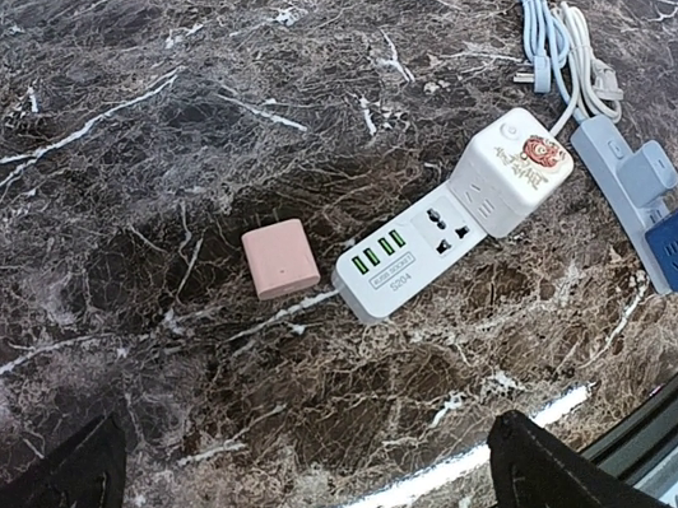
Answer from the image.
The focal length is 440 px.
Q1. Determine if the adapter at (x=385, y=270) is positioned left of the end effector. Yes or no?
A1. no

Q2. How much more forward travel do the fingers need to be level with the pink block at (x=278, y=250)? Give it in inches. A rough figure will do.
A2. 7 inches

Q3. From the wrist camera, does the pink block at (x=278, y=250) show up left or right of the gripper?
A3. left

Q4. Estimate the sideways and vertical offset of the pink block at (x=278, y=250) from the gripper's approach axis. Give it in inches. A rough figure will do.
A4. left 1 inch, down 2 inches

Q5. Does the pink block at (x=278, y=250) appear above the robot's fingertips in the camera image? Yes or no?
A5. yes

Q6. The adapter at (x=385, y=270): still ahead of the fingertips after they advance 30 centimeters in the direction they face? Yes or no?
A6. no

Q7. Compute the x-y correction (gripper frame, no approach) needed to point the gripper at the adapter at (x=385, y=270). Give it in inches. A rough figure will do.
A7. right 2 inches, down 2 inches

